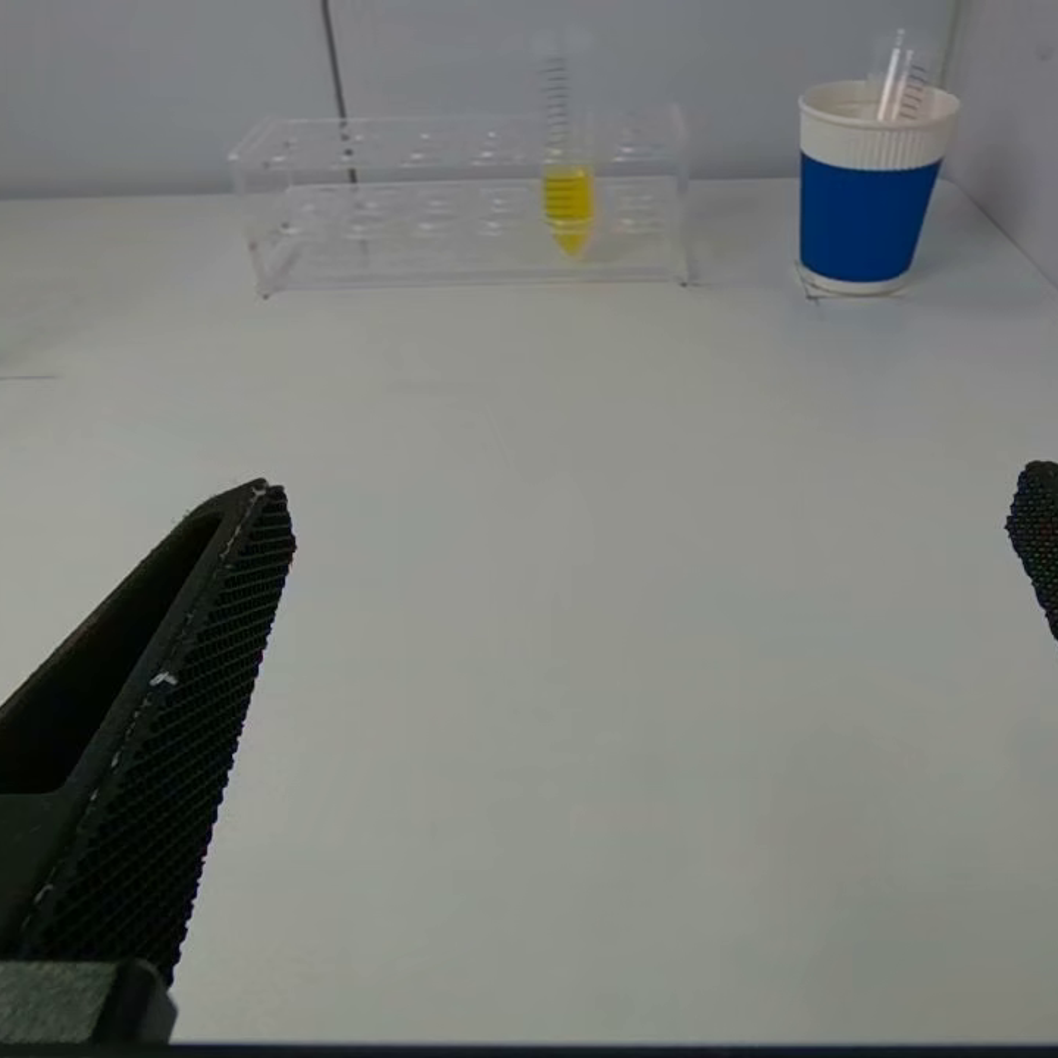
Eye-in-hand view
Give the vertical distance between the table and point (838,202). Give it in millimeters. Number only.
49
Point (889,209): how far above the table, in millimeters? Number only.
47
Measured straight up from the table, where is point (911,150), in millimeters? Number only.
75
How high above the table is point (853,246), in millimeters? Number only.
27
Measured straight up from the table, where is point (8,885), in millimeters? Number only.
151
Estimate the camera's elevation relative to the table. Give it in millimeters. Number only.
210
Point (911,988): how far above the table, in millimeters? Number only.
0
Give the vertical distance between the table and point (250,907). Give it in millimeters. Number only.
0
